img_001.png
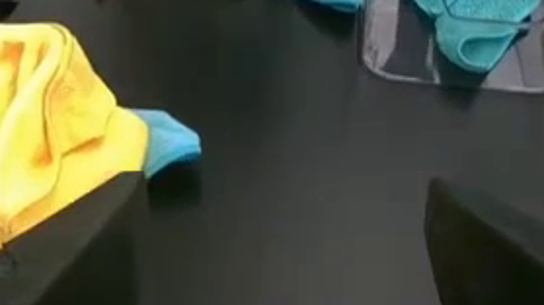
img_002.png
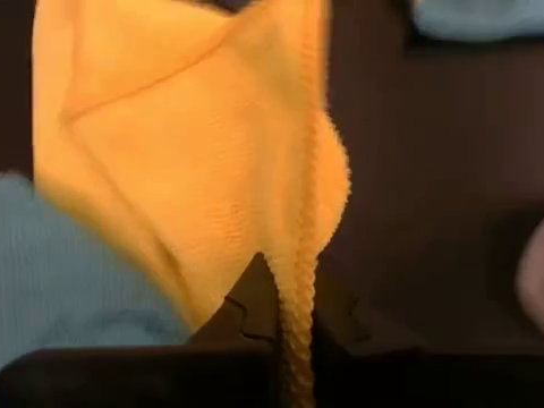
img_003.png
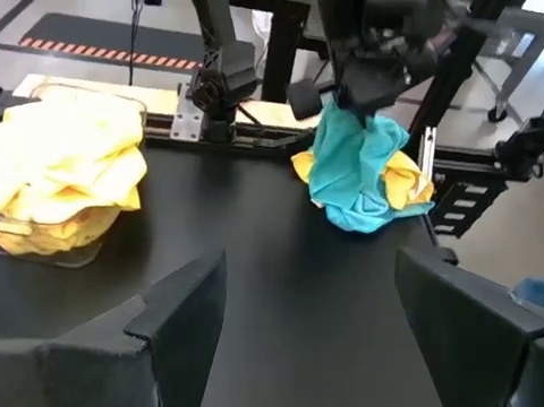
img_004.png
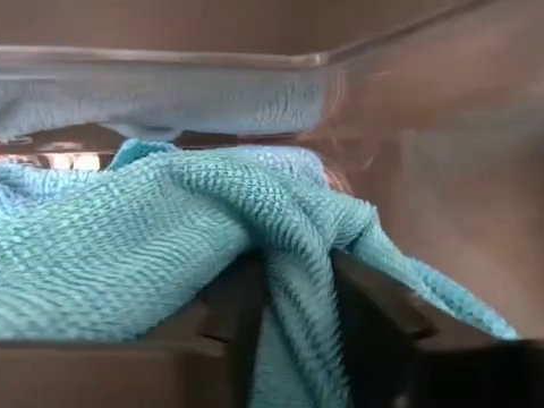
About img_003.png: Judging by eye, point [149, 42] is 249.0 centimetres from the camera.
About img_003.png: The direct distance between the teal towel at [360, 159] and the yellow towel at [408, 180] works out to 9.4 centimetres.
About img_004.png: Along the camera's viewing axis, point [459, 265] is 15.9 centimetres out.
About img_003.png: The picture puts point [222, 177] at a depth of 62.6 centimetres.
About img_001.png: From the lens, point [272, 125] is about 43.7 centimetres away.
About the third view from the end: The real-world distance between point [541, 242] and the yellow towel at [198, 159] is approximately 17.2 centimetres.
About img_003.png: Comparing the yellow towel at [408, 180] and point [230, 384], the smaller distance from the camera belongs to point [230, 384].
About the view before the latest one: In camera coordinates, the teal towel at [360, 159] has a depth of 57.5 centimetres.
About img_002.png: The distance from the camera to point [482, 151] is 21.0 centimetres.
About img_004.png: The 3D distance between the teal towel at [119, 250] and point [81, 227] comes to 0.9 centimetres.
